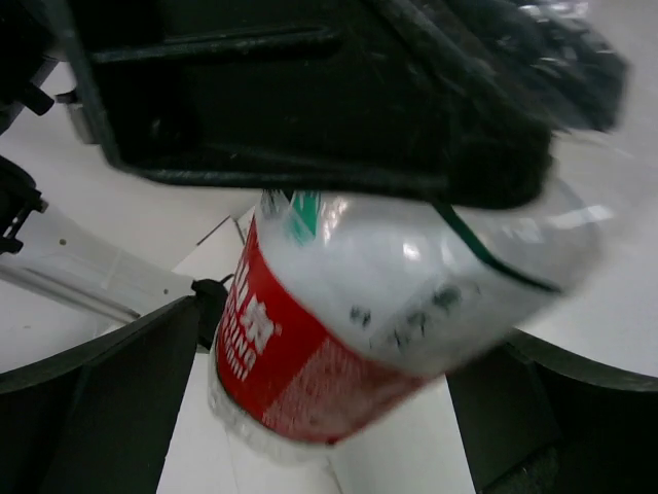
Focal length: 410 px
1. distance from fingertips to the bottle seen at (364, 295) in centimeters?
7.0
